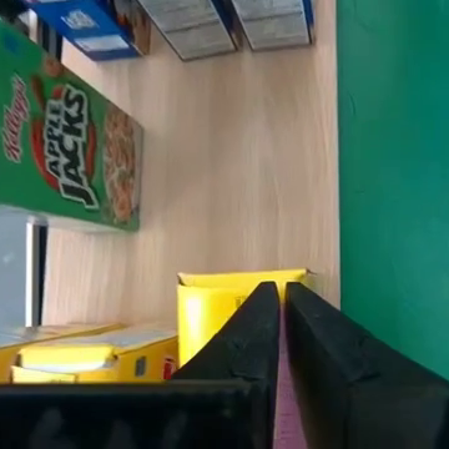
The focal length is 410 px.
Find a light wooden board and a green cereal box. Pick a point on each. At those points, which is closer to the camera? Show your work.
Light wooden board: at (236, 111), depth ≈ 25.6 cm
Green cereal box: at (23, 144), depth ≈ 16.8 cm
Depths: 16.8 < 25.6
Closer to the camera: green cereal box
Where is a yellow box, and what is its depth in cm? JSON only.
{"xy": [211, 293], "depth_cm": 11.7}
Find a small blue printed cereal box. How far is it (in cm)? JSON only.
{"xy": [106, 25], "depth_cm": 23.8}
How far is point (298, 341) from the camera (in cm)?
8.5
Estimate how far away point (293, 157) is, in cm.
24.4
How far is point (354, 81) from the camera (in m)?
0.28
